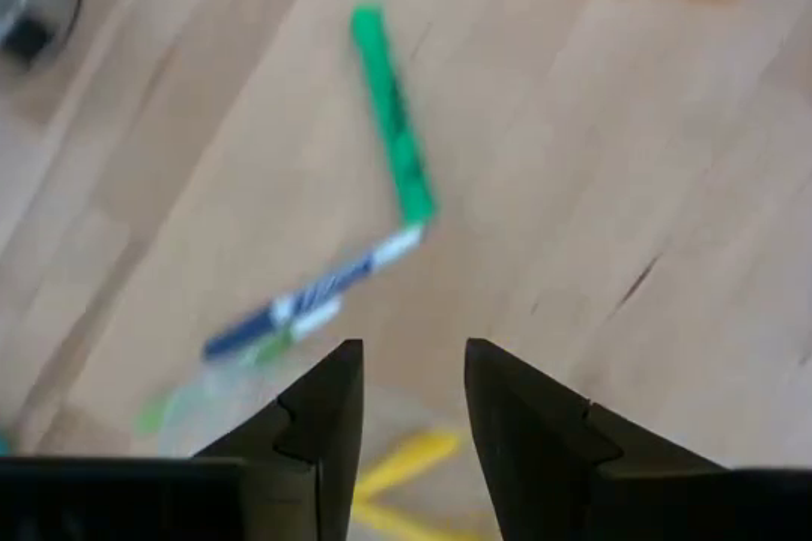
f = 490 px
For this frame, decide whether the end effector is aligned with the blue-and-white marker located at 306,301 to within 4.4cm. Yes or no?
no
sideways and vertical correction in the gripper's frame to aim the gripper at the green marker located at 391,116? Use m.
The gripper should go 0.010m right and 0.047m up.
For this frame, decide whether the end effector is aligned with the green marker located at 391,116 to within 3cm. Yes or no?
no
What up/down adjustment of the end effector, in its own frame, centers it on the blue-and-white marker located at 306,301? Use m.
The gripper should go 0.054m down.
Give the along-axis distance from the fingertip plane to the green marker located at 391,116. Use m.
Around 0.185m to go.
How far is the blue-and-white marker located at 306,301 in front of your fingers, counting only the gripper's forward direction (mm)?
Close to 163mm.
